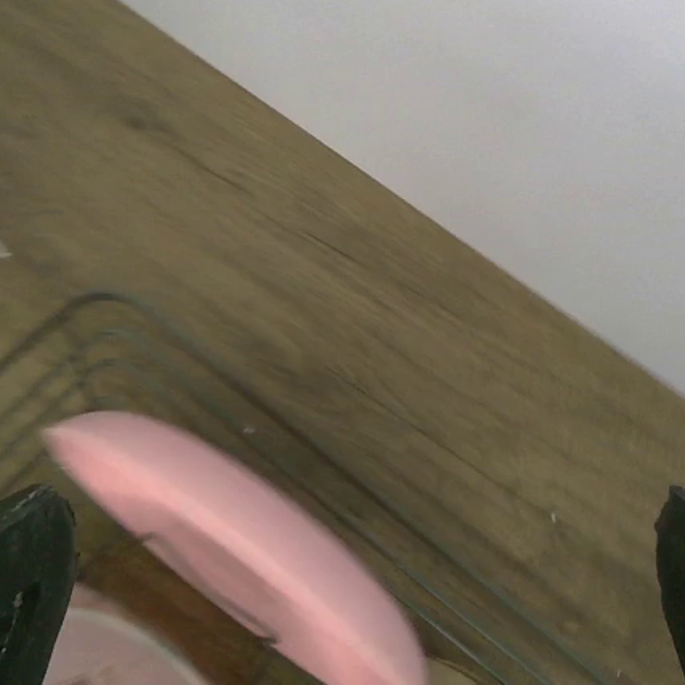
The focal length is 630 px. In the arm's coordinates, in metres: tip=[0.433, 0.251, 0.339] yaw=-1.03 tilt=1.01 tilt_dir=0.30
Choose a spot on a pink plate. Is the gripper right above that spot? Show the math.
Pink plate: at (222, 528)
Spot straight below the gripper: (168, 620)
Gap right in the image ~ -0.005 m (as if seen from straight overhead; perspective puts the point's pixel right of the landing spot)
Gap up in the image ~ 0.017 m
Image right, in the arm's axes = (cos(yaw), sin(yaw)) = (cos(-1.03), sin(-1.03)) = (0.515, -0.857)
Image up, in the arm's axes = (-sin(yaw), cos(yaw)) = (0.857, 0.515)
Move = gap right * image right + gap up * image up = -0.005 * (0.515, -0.857) + 0.017 * (0.857, 0.515) = (0.012, 0.013) m
Goal = tip + move = (0.433, 0.251) + (0.012, 0.013) = (0.445, 0.264) m
Distance to move = sqrt(0.012**2 + 0.013**2) = 0.018 m
Lined up (within 0.02 m)? 0.018 < 0.02, so yes
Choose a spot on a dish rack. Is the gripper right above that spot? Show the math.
Dish rack: at (105, 352)
Spot straight below the gripper: (168, 620)
Gap right in the image ~ -0.063 m
Gap up in the image ~ 0.152 m
Image right, in the arm's axes = (cos(yaw), sin(yaw)) = (cos(-1.03), sin(-1.03)) = (0.515, -0.857)
Image up, in the arm's axes = (-sin(yaw), cos(yaw)) = (0.857, 0.515)
Move = gap right * image right + gap up * image up = -0.063 * (0.515, -0.857) + 0.152 * (0.857, 0.515) = (0.098, 0.132) m
Goal = tip + move = (0.433, 0.251) + (0.098, 0.132) = (0.531, 0.383) m
Distance to move = sqrt(0.098**2 + 0.132**2) = 0.164 m
Lined up (within 0.02 m)? 0.164 >= 0.02, so no
